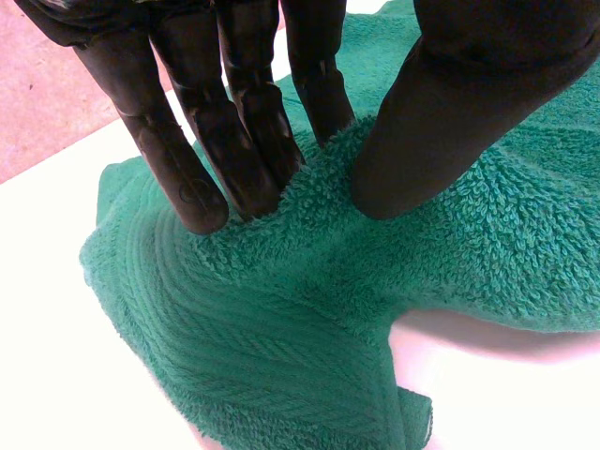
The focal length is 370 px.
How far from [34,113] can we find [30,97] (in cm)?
2.5

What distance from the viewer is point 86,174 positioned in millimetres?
523

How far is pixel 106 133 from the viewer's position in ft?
1.985

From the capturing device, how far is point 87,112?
0.614 metres

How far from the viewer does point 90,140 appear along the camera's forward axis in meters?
0.604

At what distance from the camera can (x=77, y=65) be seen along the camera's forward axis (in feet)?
1.912

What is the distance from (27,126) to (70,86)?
91 mm

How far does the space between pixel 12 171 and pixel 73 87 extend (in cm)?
16.6

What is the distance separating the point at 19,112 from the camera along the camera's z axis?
56.4 centimetres

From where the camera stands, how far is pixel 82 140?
0.612m

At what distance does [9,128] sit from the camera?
565 mm

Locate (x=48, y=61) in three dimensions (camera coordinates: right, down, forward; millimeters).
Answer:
(-389, -257, 561)

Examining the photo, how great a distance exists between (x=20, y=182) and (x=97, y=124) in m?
0.153

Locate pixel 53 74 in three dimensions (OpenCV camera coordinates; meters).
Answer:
(-0.387, -0.241, 0.571)

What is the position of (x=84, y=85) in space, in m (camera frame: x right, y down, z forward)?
(-0.355, -0.234, 0.599)

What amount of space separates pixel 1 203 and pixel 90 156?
0.134 metres

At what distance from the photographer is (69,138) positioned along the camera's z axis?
611mm
